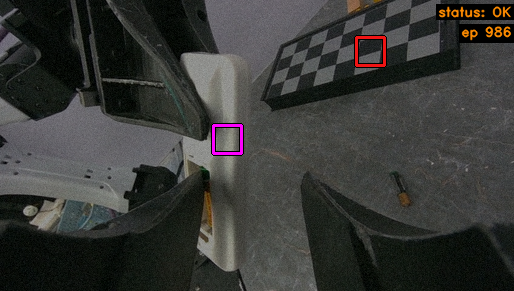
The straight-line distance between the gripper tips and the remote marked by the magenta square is 3.1 centimeters.
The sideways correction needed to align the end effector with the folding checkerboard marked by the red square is 17.4 centimeters to the right.
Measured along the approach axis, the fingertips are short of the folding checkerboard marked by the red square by 27.7 centimeters.
